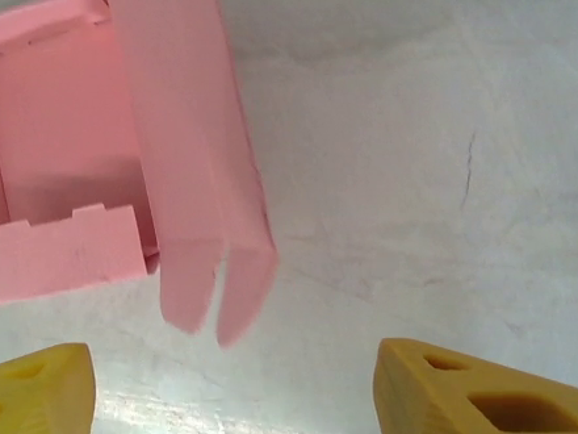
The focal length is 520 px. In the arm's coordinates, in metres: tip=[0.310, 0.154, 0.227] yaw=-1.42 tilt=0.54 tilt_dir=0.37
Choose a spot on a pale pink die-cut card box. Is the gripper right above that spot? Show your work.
Pale pink die-cut card box: pixel (93, 128)
Spot straight below the gripper: (277, 260)
Gap right in the picture: about -0.114 m
Gap up in the picture: about 0.082 m
Picture right, in the arm's axes = (cos(yaw), sin(yaw)) = (cos(-1.42), sin(-1.42)) = (0.150, -0.989)
Picture up, in the arm's axes = (-sin(yaw), cos(yaw)) = (0.989, 0.150)
Move = gap right * picture right + gap up * picture up = -0.114 * (0.150, -0.989) + 0.082 * (0.989, 0.150) = (0.064, 0.125) m
New position = tip + move = (0.310, 0.154) + (0.064, 0.125) = (0.374, 0.279) m
Distance to move = sqrt(0.064^2 + 0.125^2) = 0.140 m
Lined up (within 0.02 m)? 0.140 >= 0.02, so no
